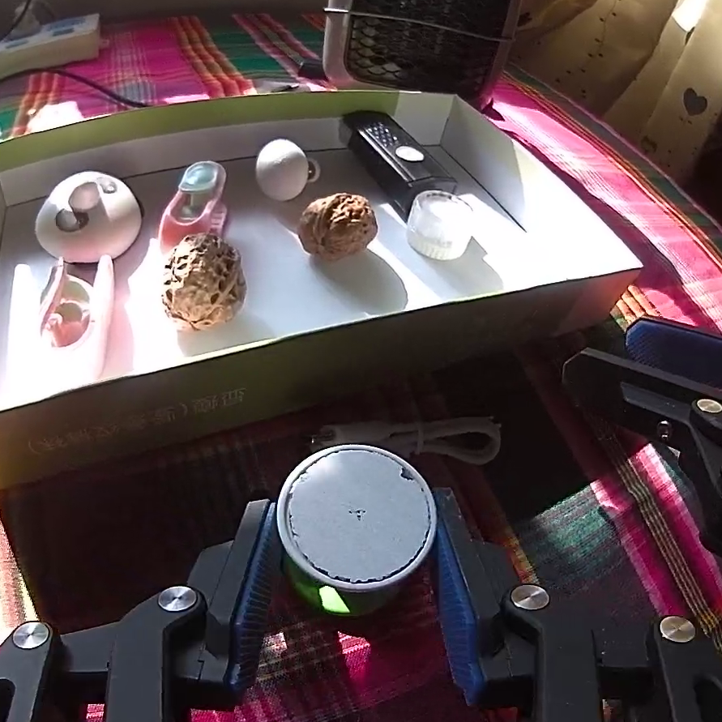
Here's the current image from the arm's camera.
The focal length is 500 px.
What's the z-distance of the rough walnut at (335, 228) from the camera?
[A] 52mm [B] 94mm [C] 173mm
C

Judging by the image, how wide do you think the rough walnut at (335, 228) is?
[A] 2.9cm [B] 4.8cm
A

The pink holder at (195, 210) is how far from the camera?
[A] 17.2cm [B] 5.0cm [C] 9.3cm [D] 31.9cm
A

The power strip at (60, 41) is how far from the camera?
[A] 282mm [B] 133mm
A

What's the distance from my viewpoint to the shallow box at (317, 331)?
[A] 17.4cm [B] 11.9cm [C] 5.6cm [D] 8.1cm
B

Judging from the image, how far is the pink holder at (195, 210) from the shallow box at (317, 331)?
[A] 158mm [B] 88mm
B

